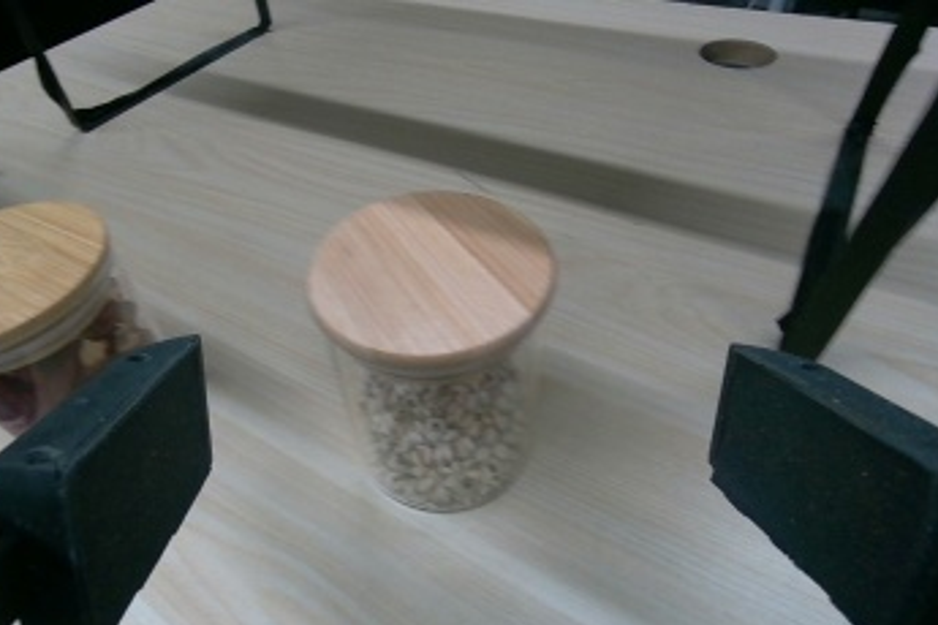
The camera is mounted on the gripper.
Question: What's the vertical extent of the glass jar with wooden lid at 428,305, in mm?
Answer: 87 millimetres.

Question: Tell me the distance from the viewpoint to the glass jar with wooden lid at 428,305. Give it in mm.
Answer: 148 millimetres.

